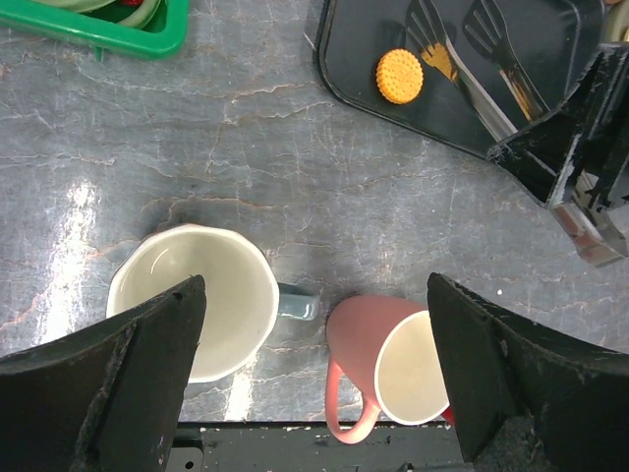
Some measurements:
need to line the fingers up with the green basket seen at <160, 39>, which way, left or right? left
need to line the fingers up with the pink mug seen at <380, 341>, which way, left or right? right
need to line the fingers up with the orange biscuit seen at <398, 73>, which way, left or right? right
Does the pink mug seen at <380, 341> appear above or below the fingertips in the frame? Below
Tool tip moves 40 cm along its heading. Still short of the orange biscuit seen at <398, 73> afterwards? No
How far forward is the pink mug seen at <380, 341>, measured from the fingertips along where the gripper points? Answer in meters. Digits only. 0.032
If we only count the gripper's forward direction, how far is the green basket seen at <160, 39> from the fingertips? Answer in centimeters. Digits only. 15.2
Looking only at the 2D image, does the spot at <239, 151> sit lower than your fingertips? No
